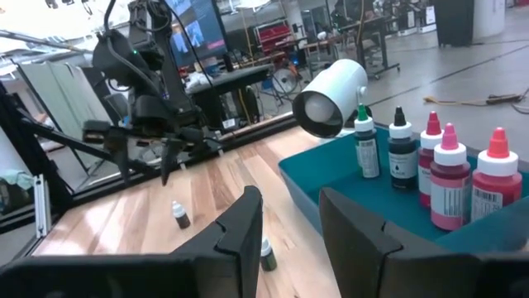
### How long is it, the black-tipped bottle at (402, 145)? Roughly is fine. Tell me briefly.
117 mm or so.

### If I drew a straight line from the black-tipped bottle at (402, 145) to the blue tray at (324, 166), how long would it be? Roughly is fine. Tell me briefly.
Around 133 mm, point to point.

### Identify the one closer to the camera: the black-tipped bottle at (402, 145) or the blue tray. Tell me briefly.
That's the black-tipped bottle.

